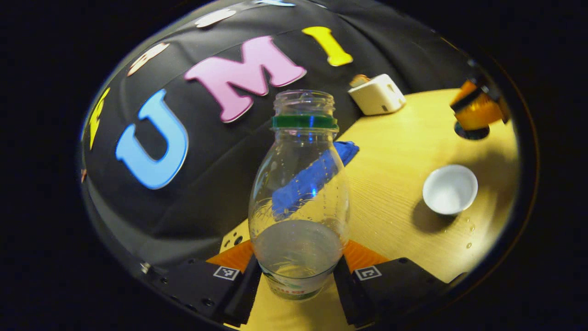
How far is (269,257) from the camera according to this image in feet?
0.230

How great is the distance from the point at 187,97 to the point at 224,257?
51.9cm

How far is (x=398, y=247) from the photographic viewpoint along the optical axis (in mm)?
137

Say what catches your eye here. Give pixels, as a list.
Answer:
- water bottle (299, 193)
- uncovered teacup (450, 189)

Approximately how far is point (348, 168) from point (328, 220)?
1.161 feet

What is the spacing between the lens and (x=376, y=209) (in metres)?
0.224

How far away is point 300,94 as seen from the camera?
0.064m

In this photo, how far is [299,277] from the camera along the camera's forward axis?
64 mm

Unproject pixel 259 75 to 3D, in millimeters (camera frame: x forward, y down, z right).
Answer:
(395, -353, -116)

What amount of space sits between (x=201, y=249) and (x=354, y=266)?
0.650 meters

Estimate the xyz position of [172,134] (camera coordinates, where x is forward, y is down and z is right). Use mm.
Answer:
(344, -125, -393)

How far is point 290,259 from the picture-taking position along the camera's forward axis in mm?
66

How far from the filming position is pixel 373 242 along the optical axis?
0.173 metres

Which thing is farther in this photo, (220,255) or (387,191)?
(387,191)

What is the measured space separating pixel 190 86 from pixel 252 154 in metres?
0.362

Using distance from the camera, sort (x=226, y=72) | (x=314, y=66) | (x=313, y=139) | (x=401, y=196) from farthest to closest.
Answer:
1. (x=314, y=66)
2. (x=226, y=72)
3. (x=401, y=196)
4. (x=313, y=139)

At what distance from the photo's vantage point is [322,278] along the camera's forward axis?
6.7 centimetres

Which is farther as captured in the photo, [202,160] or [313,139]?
[202,160]
